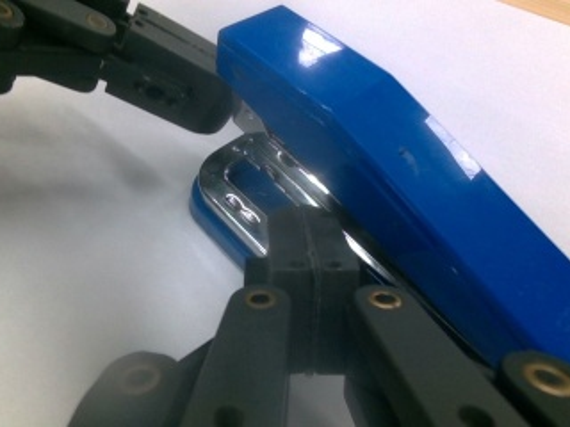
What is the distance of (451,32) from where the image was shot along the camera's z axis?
8.36 inches

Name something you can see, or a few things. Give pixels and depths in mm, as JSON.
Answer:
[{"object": "stapler", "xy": [423, 198], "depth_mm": 80}]

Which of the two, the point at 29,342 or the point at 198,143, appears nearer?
the point at 29,342

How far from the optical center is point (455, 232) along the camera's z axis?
7.9 centimetres

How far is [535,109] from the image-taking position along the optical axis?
6.92 inches

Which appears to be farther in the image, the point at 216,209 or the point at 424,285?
the point at 216,209

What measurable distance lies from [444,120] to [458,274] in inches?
4.36

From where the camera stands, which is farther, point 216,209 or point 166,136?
point 166,136

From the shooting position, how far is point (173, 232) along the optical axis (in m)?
0.130

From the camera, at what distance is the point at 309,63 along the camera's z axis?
0.297 ft

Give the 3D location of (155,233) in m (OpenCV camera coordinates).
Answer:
(-0.044, 0.007, 0.129)

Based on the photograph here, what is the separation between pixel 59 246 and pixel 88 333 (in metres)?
0.034

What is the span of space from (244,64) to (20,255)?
0.317 ft

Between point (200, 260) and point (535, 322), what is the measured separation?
0.089m

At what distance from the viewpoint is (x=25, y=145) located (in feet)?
0.500

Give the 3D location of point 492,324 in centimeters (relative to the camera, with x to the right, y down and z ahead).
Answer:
(4.0, 2.2, 7.7)

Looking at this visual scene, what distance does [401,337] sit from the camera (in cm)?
5.1

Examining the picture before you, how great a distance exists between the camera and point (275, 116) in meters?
0.094
